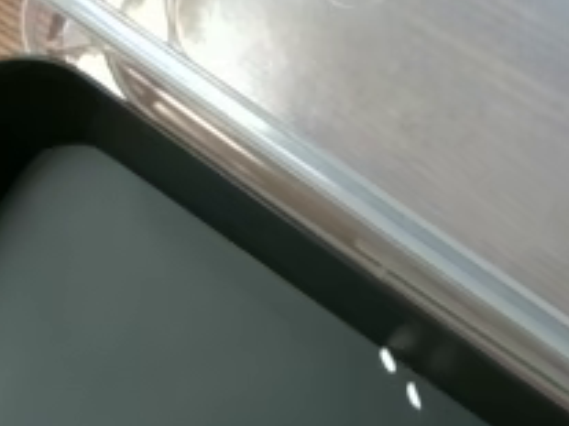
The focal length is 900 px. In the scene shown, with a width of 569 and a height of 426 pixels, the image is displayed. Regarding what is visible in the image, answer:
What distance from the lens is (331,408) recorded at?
221 millimetres

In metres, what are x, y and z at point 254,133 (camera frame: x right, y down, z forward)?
(-0.005, -0.012, 0.137)

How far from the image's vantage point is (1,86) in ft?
0.690

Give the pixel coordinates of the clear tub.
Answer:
(449, 17)

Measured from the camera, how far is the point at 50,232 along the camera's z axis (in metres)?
0.235

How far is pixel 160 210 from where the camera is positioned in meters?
0.234

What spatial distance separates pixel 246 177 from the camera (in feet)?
0.734

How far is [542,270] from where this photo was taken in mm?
224

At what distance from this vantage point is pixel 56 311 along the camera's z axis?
0.231 meters

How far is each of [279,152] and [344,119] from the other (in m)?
0.101

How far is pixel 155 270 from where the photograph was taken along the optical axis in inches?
9.10

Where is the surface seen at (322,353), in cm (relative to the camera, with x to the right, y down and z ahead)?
(0.9, 3.5, 22.4)

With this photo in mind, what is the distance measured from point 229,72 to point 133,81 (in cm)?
3.5

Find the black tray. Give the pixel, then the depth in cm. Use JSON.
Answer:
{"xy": [39, 350], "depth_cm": 23.0}

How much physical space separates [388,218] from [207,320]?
105 mm

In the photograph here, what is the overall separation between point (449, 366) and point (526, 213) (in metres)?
0.045
